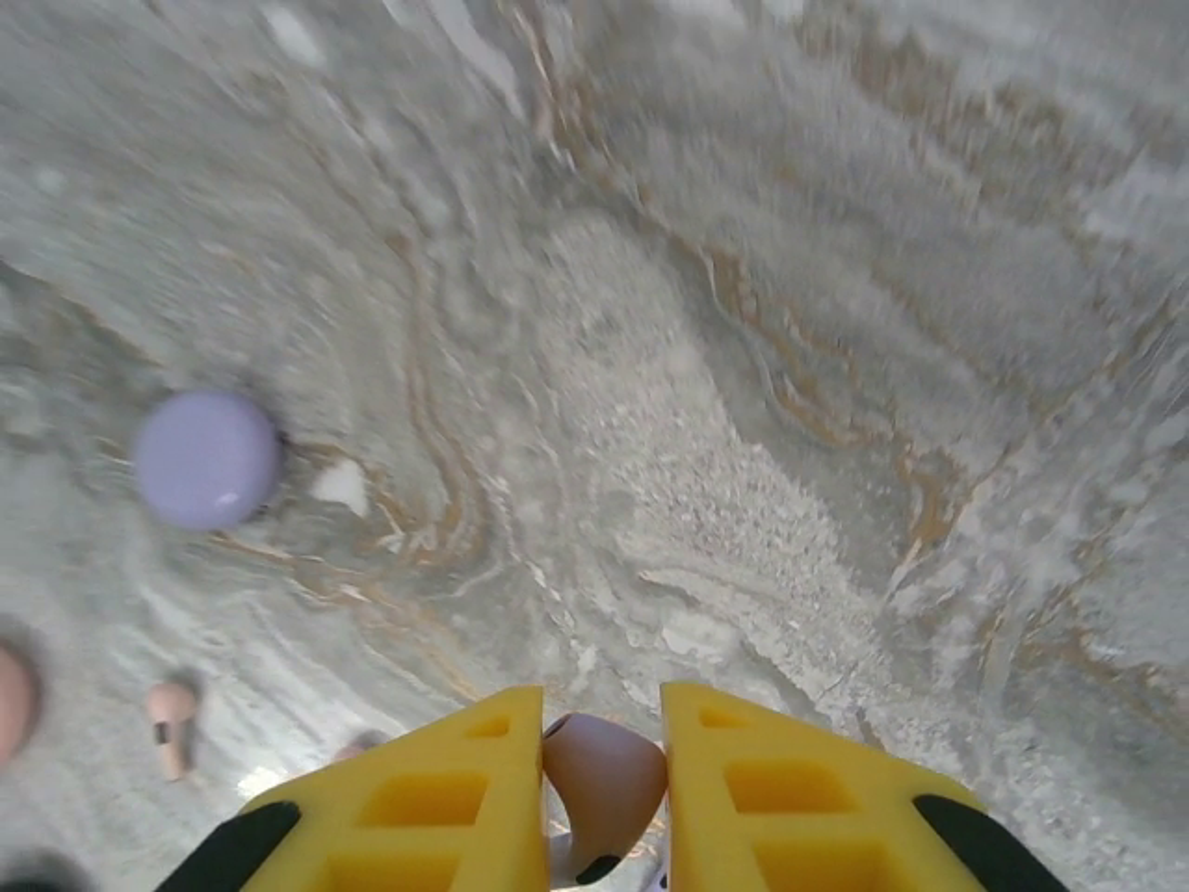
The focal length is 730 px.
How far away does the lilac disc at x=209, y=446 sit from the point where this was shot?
24.4 cm from the camera.
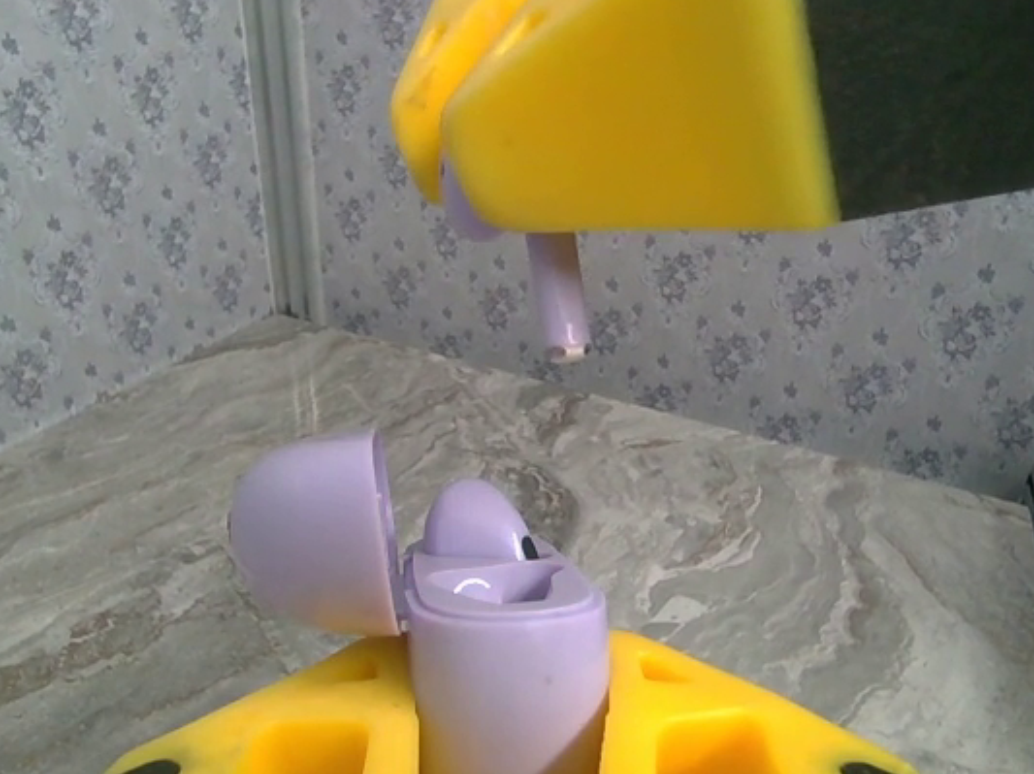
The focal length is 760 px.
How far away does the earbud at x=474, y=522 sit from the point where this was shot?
8.1 cm from the camera.
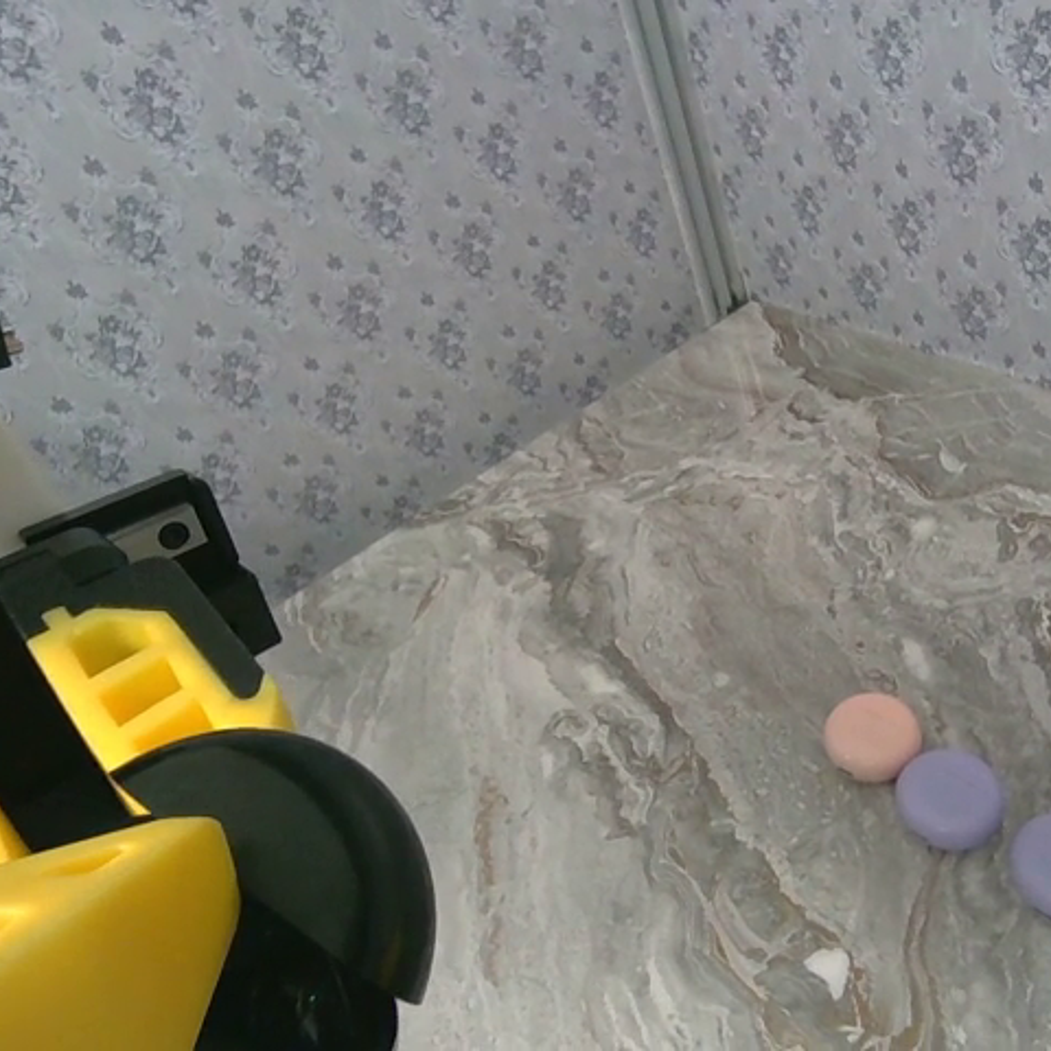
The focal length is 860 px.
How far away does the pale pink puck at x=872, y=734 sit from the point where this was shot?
43.8 cm from the camera.
